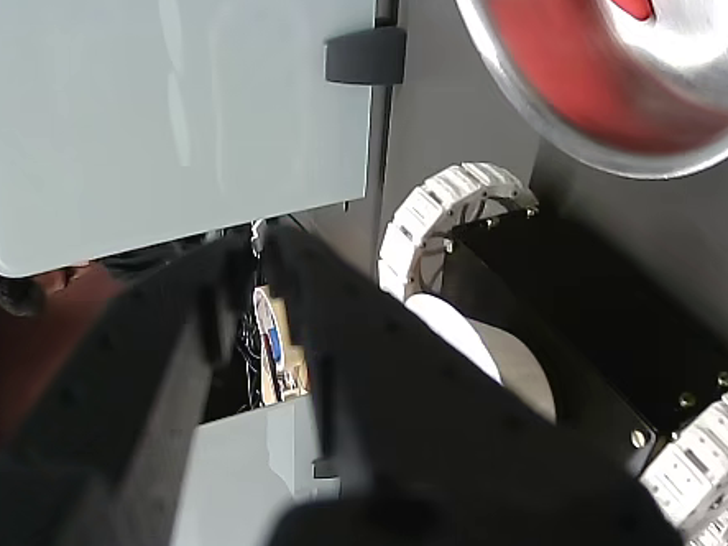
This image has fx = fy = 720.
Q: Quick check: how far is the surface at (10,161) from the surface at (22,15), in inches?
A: My estimate is 4.8 inches.
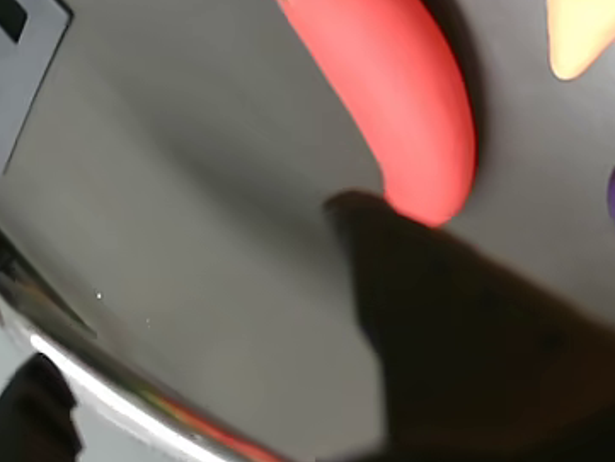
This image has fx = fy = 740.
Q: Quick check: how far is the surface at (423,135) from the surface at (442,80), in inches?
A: My estimate is 0.8 inches.
